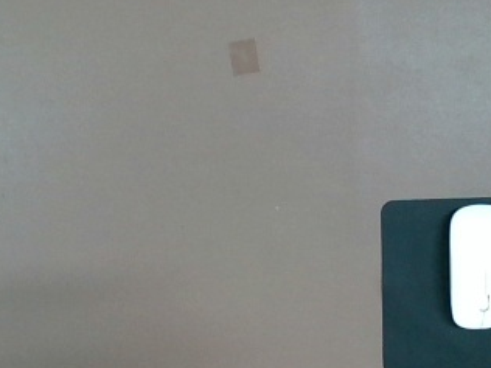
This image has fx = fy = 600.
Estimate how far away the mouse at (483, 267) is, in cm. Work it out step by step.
True span ≈ 11.2 cm
Edges: (483, 204), (483, 328)
Span in the image = 328 - 204 = 124 px
Depth = focal length * true span / span in the image = 600 * 11.2 / 124 = 54.2 cm
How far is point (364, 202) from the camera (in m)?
0.545
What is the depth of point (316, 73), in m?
0.534
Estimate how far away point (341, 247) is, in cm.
54.9
